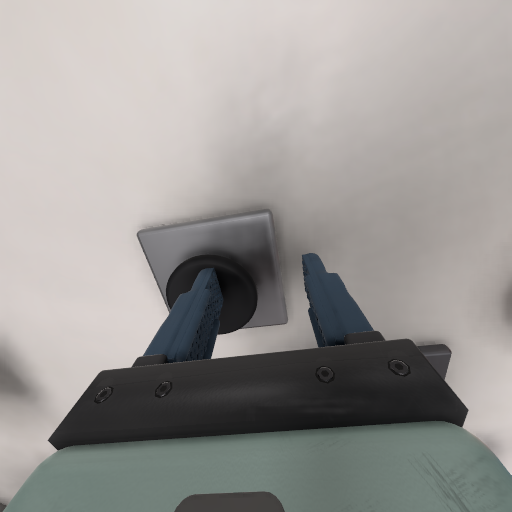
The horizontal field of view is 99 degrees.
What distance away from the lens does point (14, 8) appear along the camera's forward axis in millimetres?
126

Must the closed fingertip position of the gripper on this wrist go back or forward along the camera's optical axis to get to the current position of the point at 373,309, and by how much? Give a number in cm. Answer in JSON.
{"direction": "forward", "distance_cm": 5.0}

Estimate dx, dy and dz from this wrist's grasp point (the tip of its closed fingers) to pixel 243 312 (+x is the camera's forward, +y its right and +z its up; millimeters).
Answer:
(13, -13, -27)

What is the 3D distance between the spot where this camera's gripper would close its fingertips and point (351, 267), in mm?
85

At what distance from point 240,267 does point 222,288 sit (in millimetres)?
20

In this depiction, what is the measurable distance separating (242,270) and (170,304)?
0.205ft

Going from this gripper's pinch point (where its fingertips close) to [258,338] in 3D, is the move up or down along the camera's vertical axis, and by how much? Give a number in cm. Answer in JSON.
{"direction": "down", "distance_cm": 6.9}

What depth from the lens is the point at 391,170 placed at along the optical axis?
0.501 ft

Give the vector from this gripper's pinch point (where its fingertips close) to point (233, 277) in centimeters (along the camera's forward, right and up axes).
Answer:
(0.0, -1.9, 0.1)

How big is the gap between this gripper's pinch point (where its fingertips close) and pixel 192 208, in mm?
77

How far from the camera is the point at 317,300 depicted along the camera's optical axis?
98 mm

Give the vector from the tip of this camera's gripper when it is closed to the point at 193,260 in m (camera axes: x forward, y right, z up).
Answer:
(-0.002, -0.047, 0.013)

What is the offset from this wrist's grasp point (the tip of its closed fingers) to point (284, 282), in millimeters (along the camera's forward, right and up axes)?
(42, 22, -8)

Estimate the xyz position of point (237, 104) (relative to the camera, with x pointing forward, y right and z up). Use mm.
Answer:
(140, -12, 98)

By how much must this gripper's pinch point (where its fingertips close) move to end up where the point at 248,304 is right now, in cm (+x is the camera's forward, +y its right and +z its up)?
(0.9, -0.9, -2.0)

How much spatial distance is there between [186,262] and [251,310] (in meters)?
0.060

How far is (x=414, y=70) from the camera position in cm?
12.9

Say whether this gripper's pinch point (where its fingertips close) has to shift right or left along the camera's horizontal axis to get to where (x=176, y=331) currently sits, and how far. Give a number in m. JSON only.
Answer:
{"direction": "left", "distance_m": 0.038}

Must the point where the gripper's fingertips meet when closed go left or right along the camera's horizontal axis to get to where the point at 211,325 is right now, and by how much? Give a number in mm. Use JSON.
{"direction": "left", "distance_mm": 29}

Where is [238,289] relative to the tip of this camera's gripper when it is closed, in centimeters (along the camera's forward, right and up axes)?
(0.4, -1.6, -0.8)
